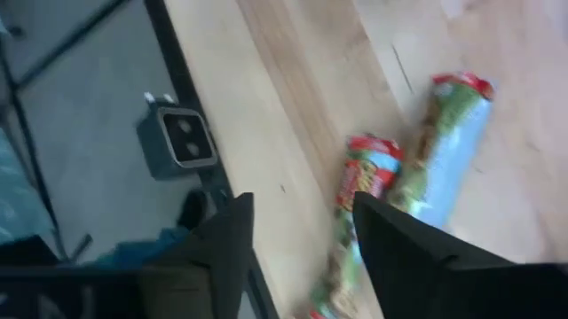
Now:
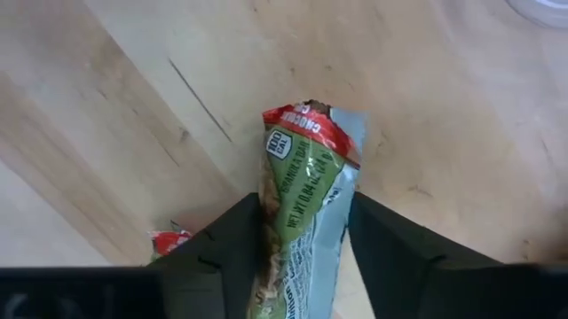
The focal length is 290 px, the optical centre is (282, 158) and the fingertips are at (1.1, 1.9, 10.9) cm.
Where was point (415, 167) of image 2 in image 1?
[531, 129]
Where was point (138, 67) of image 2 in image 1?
[372, 47]
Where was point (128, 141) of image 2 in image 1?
[351, 84]
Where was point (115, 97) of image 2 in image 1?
[354, 60]
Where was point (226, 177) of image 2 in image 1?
[402, 113]
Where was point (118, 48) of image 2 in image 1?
[365, 36]
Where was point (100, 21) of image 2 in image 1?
[361, 21]
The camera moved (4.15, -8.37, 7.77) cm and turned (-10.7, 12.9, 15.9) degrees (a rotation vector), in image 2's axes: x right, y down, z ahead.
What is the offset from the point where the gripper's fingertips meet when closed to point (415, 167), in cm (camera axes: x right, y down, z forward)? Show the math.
Same point in image 1: (531, 129)
Lens distortion: small
Without the rotation = (531, 129) rotated by (10.7, -12.9, -15.9) degrees = (423, 28)
Shift in y = 28 - 167 = -139 px
Pixels from centre = 28 - 158 = -130 px
Depth = (focal length * move down - pixels from centre * move ahead) / shift = (290 * (-8.37) - (-130) * 7.77) / (-139) = (-2427.3 - (-1010.1)) / (-139) = -1417.2 / (-139) = 10.2 cm
Right of the camera = (x - centre x) * depth / focal length = (415 - 282) * 10.2 / 290 = 4.7 cm
Down from the camera = (y - centre y) * depth / focal length = (167 - 158) * 10.2 / 290 = 0.3 cm
From the fingertips = (right, down, depth) - fingertips = (4.7, 0.3, 10.2) - (1.1, 1.9, 10.9) = (3.6, -1.6, -0.7) cm
Would the fingertips close on that exact spot? maybe
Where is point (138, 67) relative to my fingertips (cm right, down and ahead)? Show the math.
Same point in image 1: (372, 47)
Lens distortion: small
Without the rotation = (372, 47) rotated by (10.7, -12.9, -15.9) degrees = (267, -29)
Shift in x = 267 - 138 = 129 px
Pixels from centre = 267 - 282 = -15 px
Depth = (focal length * move right - pixels from centre * move ahead) / shift = (290 * 4.15 - (-15) * 7.77) / 129 = (1203.5 - (-116.55)) / 129 = 1320.05 / 129 = 10.2 cm
Right of the camera = (x - centre x) * depth / focal length = (138 - 282) * 10.2 / 290 = -5.1 cm
Down from the camera = (y - centre y) * depth / focal length = (67 - 158) * 10.2 / 290 = -3.2 cm
From the fingertips = (right, down, depth) - fingertips = (-5.1, -3.2, 10.2) - (1.1, 1.9, 10.9) = (-6.2, -5.1, -0.7) cm
Would the fingertips close on that exact spot? no
